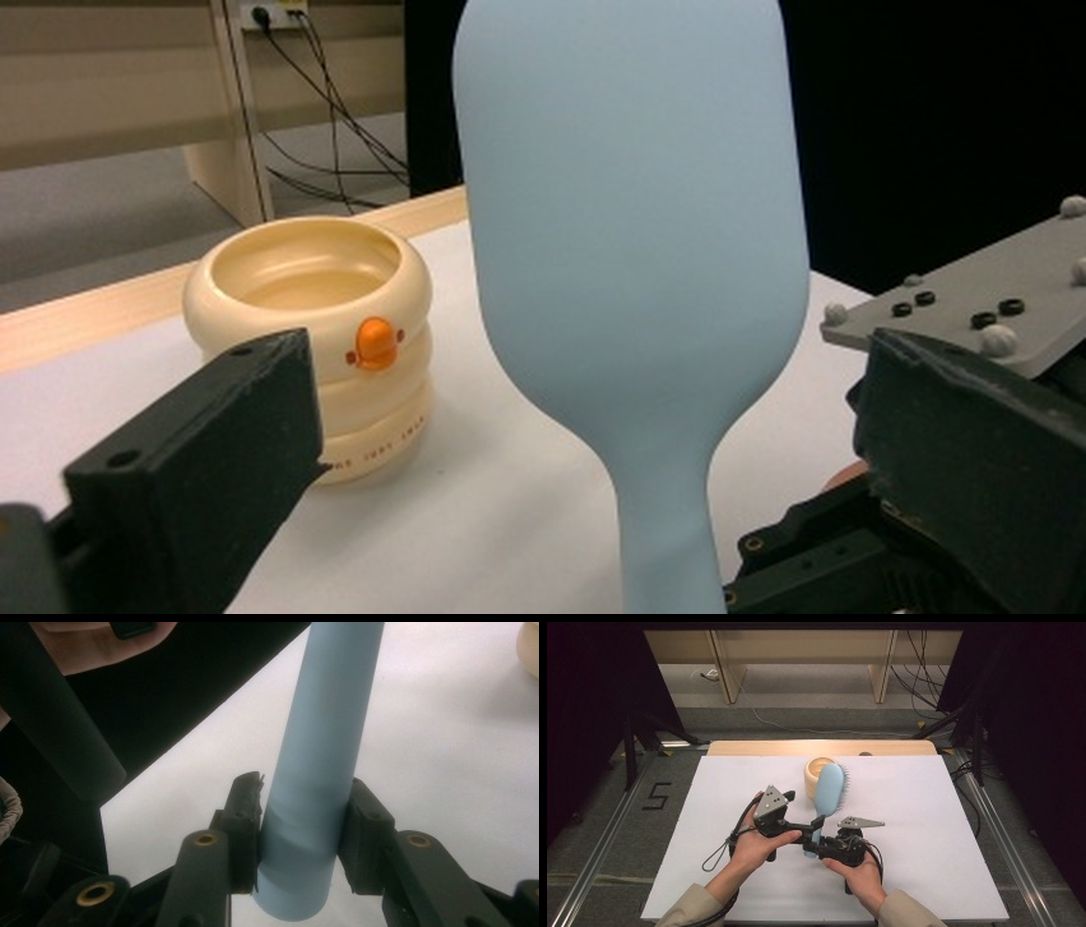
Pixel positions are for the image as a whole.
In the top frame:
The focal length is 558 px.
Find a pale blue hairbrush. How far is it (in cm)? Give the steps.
Pixel: (632, 256)
Endpoints: (483, 319), (807, 284)
Apparent size = √((807 - 483)² + (319 - 284)²) = 326 px
Real size ≈ 7.0 cm
Depth = focal length · real size / apparent size = 558 · 7.0 / 326 = 12.0 cm
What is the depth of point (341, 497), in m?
0.263
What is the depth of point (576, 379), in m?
0.116
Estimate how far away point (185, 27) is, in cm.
135.4
